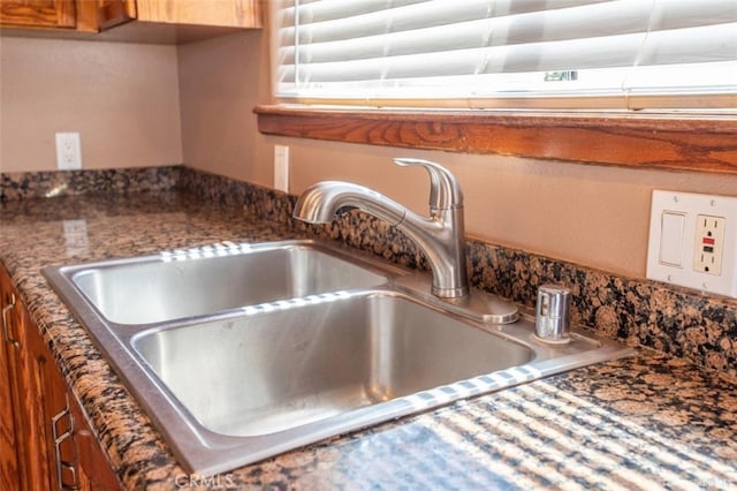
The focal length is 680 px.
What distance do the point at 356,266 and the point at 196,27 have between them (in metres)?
0.83

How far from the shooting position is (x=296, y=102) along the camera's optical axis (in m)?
1.64

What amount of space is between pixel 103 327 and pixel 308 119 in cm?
76

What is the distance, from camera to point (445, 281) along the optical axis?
105 cm

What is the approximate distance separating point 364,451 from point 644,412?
30 centimetres

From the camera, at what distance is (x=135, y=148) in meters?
2.26

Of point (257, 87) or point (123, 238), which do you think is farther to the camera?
point (257, 87)

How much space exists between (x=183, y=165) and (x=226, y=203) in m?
0.42

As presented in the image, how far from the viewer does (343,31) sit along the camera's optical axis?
144 cm

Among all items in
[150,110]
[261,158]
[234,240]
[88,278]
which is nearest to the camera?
[88,278]

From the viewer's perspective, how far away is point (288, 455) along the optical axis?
603 mm

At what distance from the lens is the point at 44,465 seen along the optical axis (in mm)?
1249

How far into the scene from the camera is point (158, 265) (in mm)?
1343

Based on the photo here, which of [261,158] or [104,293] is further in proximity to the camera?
[261,158]

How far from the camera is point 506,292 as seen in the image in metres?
1.05

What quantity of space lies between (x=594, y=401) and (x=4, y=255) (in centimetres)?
118

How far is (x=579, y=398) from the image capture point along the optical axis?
73 cm

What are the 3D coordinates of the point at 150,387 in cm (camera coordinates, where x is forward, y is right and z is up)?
(73, -23, -15)

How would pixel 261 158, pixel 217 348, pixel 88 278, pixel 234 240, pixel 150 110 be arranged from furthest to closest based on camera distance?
pixel 150 110 > pixel 261 158 > pixel 234 240 > pixel 88 278 > pixel 217 348

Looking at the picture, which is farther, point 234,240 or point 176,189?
point 176,189

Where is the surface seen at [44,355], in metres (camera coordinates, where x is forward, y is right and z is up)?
(1.08, -0.51, -0.17)

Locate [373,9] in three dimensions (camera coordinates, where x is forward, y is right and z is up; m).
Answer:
(1.34, 0.01, 0.46)

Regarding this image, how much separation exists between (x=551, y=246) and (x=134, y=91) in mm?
1696
